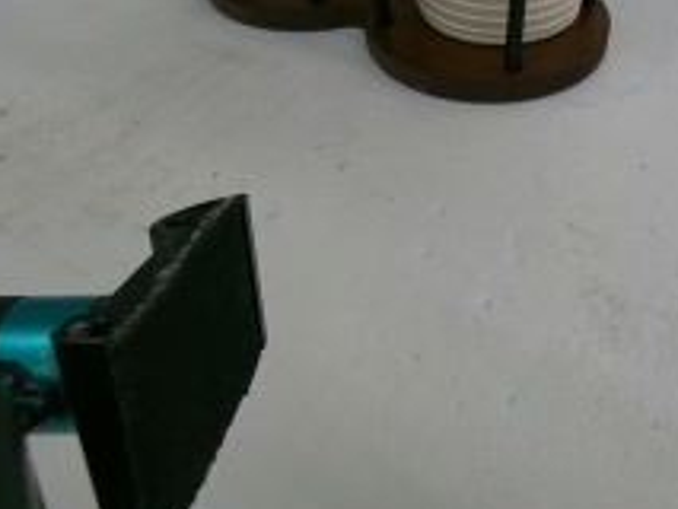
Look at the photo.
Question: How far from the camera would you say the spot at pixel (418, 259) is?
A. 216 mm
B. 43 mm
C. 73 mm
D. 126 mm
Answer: A

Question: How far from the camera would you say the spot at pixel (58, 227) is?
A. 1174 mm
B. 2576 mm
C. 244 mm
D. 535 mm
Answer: C

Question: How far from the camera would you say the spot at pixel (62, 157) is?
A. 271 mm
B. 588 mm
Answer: A

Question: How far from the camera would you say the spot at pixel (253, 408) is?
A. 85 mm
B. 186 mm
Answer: B

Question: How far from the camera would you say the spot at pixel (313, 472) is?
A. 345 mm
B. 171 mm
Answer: B

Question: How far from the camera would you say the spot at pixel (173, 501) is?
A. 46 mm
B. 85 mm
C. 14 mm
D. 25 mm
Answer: B

